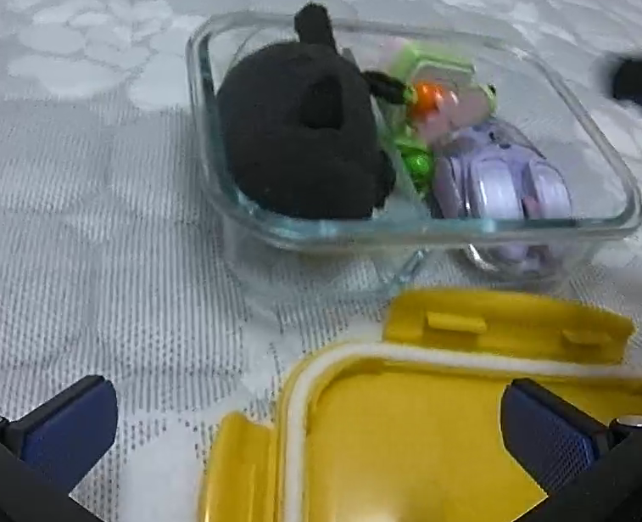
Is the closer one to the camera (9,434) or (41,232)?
(9,434)

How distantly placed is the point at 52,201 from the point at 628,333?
25.5cm

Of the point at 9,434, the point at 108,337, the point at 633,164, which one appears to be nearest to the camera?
the point at 9,434

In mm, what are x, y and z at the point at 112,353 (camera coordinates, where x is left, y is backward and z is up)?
(74, -216, -33)

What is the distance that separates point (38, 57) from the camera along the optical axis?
30.0 centimetres

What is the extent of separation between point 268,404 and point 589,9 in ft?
1.622

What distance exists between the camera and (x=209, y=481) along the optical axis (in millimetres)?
185

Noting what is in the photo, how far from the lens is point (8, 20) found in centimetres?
31.5

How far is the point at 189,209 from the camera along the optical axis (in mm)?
264

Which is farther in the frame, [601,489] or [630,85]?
[630,85]

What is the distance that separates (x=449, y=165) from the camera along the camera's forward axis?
28.1cm

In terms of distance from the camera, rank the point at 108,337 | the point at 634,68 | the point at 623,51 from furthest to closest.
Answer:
the point at 623,51 > the point at 108,337 > the point at 634,68

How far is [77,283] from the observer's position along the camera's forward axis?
0.229m

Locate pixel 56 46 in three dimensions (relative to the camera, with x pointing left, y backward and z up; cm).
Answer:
(14.3, -30.8, 11.5)

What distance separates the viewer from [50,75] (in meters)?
0.294

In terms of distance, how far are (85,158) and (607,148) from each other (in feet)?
0.785

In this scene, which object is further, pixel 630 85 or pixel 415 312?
pixel 415 312

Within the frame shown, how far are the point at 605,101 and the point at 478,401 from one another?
287 mm

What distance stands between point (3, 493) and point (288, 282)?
0.603ft

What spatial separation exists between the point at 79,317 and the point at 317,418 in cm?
9.3

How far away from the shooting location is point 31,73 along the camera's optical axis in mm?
292

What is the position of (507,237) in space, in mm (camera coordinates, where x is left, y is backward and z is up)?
(-68, -225, 8)

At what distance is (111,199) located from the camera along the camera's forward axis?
0.844 ft
